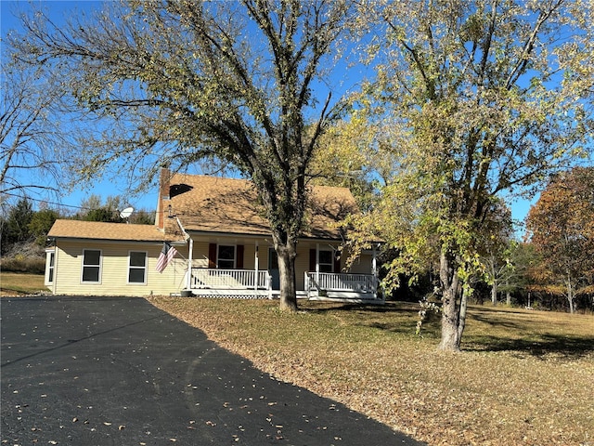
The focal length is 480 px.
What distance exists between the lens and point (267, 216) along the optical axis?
16953 millimetres

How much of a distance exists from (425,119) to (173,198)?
15974 mm

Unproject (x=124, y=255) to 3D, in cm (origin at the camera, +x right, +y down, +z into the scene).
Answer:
(-837, 156, 2317)

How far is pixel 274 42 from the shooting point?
1564 cm

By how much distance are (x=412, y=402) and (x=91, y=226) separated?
2123 cm

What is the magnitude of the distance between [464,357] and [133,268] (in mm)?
17153

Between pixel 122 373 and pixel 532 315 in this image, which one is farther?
pixel 532 315

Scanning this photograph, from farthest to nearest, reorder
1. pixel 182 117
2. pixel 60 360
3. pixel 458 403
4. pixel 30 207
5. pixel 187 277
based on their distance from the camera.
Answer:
pixel 30 207
pixel 187 277
pixel 182 117
pixel 60 360
pixel 458 403

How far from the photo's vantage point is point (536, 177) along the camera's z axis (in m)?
10.3

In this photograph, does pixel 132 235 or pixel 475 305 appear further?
pixel 475 305

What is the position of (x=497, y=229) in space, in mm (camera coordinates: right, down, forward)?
(4464, 134, 10586)

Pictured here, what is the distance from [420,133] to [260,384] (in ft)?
19.5

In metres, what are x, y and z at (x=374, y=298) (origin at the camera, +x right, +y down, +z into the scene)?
(3.83, 3.74, 23.53)

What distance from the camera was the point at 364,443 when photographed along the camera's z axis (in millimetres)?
5121

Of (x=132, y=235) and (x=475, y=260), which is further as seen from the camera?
(x=132, y=235)

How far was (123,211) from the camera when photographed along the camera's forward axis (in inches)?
1034

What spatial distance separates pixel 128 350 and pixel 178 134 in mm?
7127

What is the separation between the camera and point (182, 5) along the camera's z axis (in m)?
14.2

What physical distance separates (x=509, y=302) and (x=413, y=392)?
34704 millimetres

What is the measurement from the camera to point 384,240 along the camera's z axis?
39.1 feet

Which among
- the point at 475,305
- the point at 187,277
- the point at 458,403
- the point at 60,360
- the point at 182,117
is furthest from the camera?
the point at 475,305

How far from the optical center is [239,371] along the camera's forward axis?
27.2 feet

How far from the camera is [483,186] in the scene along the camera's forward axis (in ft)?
34.9
